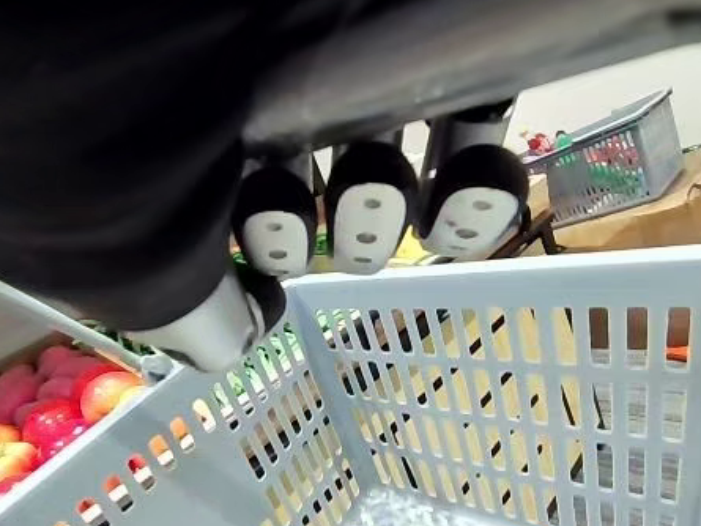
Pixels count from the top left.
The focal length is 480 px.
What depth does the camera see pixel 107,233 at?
6.1 centimeters.

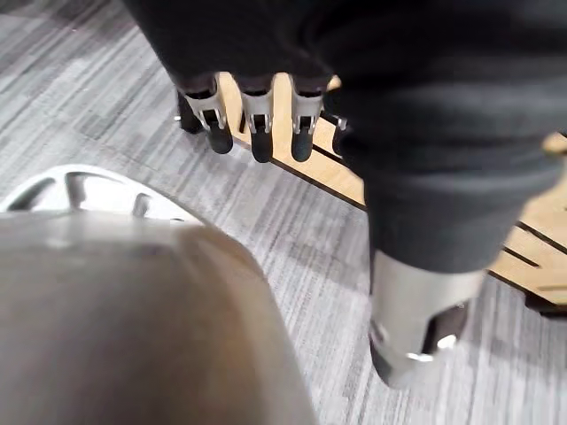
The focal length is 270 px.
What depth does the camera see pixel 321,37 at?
5.7 centimeters.

